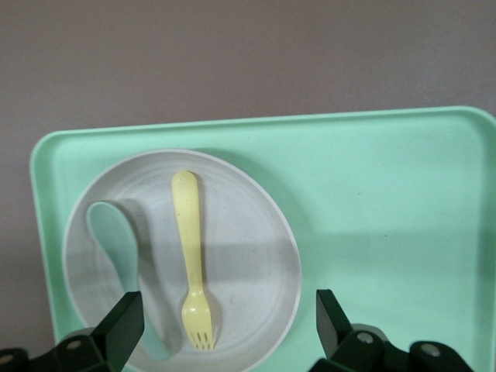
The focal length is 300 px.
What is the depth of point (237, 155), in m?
0.243
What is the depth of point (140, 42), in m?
0.245
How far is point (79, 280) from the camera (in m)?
0.257
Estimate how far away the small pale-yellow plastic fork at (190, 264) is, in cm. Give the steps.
Physical span ~ 15.5 cm
Endpoints: (181, 171), (199, 348)
Span in pixels = sqrt((199 - 181)**2 + (348 - 171)**2) = 178 px
Distance from the camera = focal length * physical span / span in pixels = 300 * 15.5 / 178 = 26.1 cm
